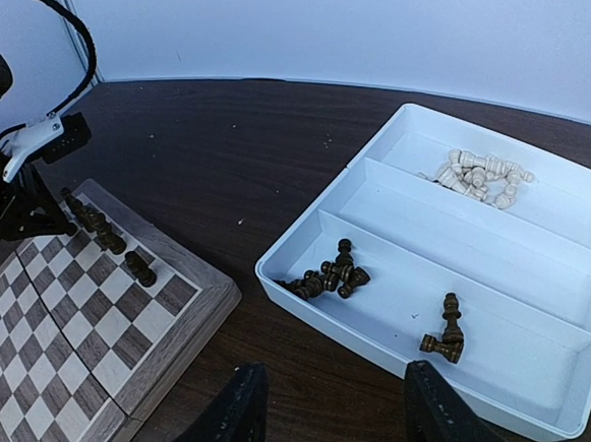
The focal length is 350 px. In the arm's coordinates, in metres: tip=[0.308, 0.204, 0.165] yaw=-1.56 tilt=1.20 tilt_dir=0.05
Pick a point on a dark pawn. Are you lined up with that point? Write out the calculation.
Dark pawn: pixel (136, 264)
Going straight down, the gripper lands at: (357, 430)
Offset right in the image ~ -0.172 m
Offset up in the image ~ 0.110 m
Image right, in the arm's axes = (cos(yaw), sin(yaw)) = (cos(-1.56), sin(-1.56)) = (0.011, -1.000)
Image up, in the arm's axes = (-sin(yaw), cos(yaw)) = (1.000, 0.011)
Move = offset right * image right + offset up * image up = -0.172 * (0.011, -1.000) + 0.110 * (1.000, 0.011) = (0.108, 0.173) m
Target = tip + move = (0.308, 0.204) + (0.108, 0.173) = (0.416, 0.377) m
Length of the move = sqrt(0.108**2 + 0.173**2) = 0.204 m
Lined up (within 0.02 m)? 0.204 >= 0.02, so no
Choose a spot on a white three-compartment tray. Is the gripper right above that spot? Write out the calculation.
White three-compartment tray: pixel (530, 268)
Going straight down, the gripper lands at: (357, 430)
Offset right in the image ~ 0.164 m
Offset up in the image ~ 0.119 m
Image right, in the arm's axes = (cos(yaw), sin(yaw)) = (cos(-1.56), sin(-1.56)) = (0.011, -1.000)
Image up, in the arm's axes = (-sin(yaw), cos(yaw)) = (1.000, 0.011)
Move = offset right * image right + offset up * image up = 0.164 * (0.011, -1.000) + 0.119 * (1.000, 0.011) = (0.121, -0.163) m
Target = tip + move = (0.308, 0.204) + (0.121, -0.163) = (0.429, 0.041) m
Length of the move = sqrt(0.121**2 + (-0.163)**2) = 0.203 m
Lined up (within 0.02 m)? 0.203 >= 0.02, so no
